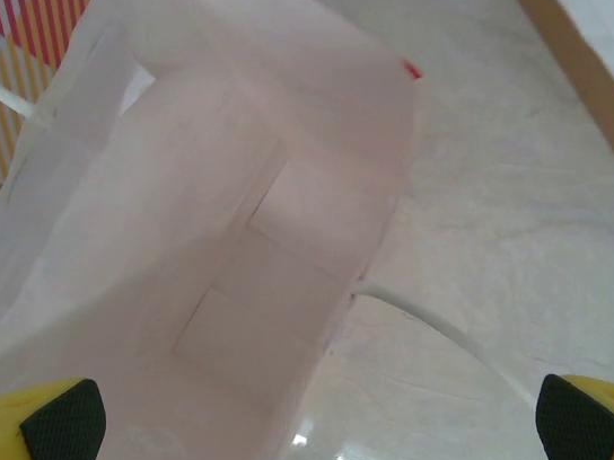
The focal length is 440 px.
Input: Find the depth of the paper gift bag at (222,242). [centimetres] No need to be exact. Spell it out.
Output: thirty-eight centimetres
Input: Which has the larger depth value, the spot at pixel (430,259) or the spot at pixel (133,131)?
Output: the spot at pixel (430,259)
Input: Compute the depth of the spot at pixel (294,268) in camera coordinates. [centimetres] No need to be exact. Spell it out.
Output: thirty-nine centimetres
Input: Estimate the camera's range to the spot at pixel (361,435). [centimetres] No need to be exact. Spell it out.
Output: thirty-seven centimetres
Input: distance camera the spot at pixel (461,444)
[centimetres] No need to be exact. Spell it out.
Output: thirty-six centimetres
